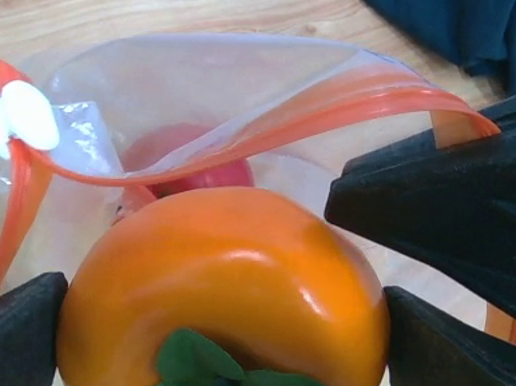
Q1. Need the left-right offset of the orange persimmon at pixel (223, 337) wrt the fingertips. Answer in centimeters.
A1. Right by 0.1 cm.

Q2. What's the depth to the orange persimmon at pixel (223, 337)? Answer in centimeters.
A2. 11.4 cm.

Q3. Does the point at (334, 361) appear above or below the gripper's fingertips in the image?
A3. Below.

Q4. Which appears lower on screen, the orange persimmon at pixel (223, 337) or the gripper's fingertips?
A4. The orange persimmon at pixel (223, 337).

